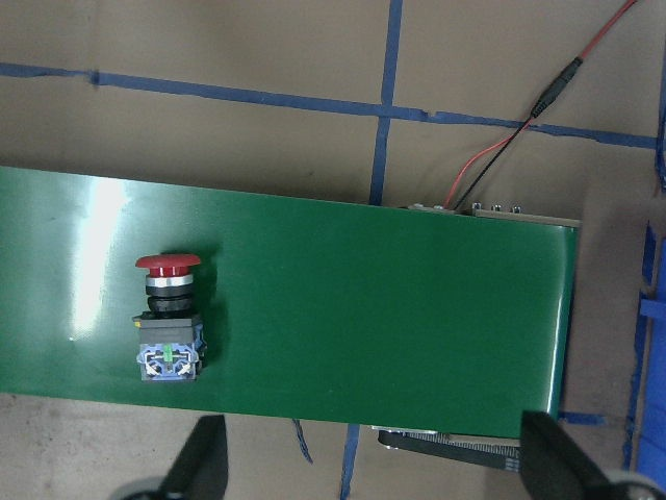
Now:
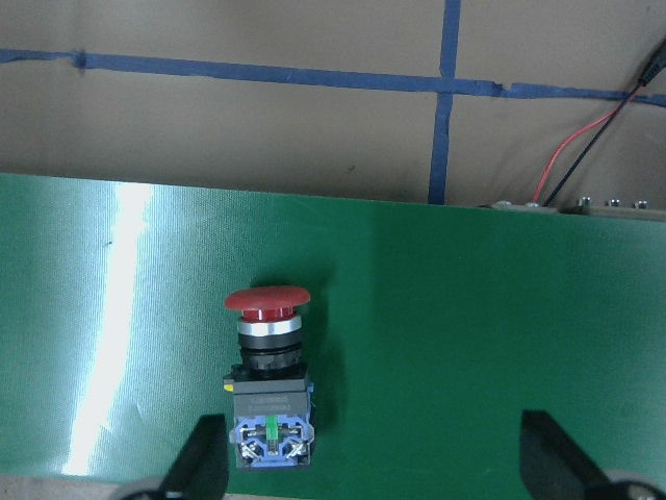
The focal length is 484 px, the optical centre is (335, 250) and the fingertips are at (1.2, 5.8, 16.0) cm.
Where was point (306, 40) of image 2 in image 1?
[277, 70]
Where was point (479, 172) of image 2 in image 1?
[409, 179]
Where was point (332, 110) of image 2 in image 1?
[296, 127]
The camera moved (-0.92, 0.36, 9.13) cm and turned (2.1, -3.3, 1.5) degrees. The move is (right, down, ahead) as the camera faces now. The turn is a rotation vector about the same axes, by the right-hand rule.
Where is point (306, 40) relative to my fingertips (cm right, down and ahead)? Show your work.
Match in image 1: (277, 70)
Lens distortion: small
Without the rotation = (277, 70) rotated by (-2.1, 3.3, -1.5) degrees = (301, 92)
Parallax in y = 92 - 40 = 52 px
Pixels from centre = 92 - 250 = -158 px
Depth = (focal length * move down - pixels from centre * move ahead) / parallax = (484 * 0.36 - (-158) * 9.13) / 52 = (174.24 - (-1442.54)) / 52 = 1616.78 / 52 = 31.1 cm
Right of the camera = (x - centre x) * depth / focal length = (306 - 335) * 31.1 / 484 = -1.9 cm
Down from the camera = (y - centre y) * depth / focal length = (40 - 250) * 31.1 / 484 = -13.5 cm
Offset = (right, down, depth) - fingertips = (-1.9, -13.5, 31.1) - (1.2, 5.8, 16.0) = (-3.1, -19.3, 15.1) cm
If I closed now, would that point be between the fingertips? no
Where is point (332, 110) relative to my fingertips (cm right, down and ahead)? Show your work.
Match in image 1: (296, 127)
Lens distortion: small
Without the rotation = (296, 127) rotated by (-2.1, 3.3, -1.5) degrees = (321, 147)
Parallax in y = 147 - 110 = 37 px
Pixels from centre = 147 - 250 = -103 px
Depth = (focal length * move down - pixels from centre * move ahead) / parallax = (484 * 0.36 - (-103) * 9.13) / 37 = (174.24 - (-940.39)) / 37 = 1114.63 / 37 = 30.1 cm
Right of the camera = (x - centre x) * depth / focal length = (332 - 335) * 30.1 / 484 = -0.2 cm
Down from the camera = (y - centre y) * depth / focal length = (110 - 250) * 30.1 / 484 = -8.7 cm
Offset = (right, down, depth) - fingertips = (-0.2, -8.7, 30.1) - (1.2, 5.8, 16.0) = (-1.4, -14.5, 14.1) cm
If I closed now, would that point be between the fingertips? no
